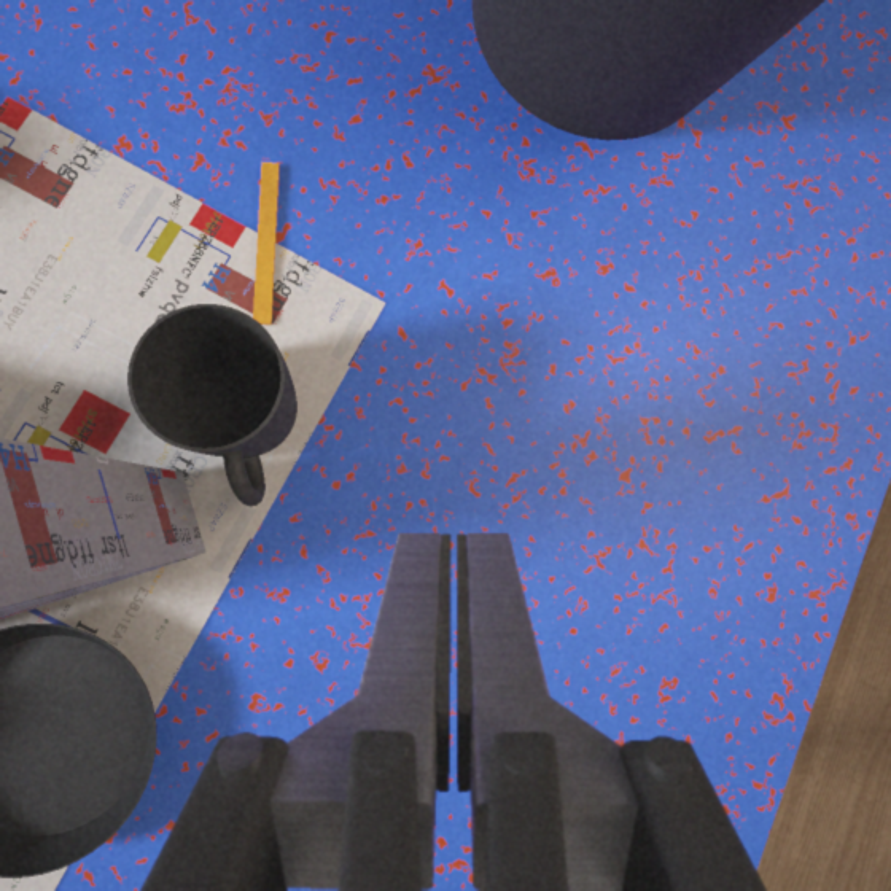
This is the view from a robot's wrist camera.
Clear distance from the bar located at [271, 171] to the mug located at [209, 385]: 23mm
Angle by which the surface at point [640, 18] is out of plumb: 9 degrees
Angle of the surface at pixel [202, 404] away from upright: 88 degrees
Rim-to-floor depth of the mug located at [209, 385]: 87mm
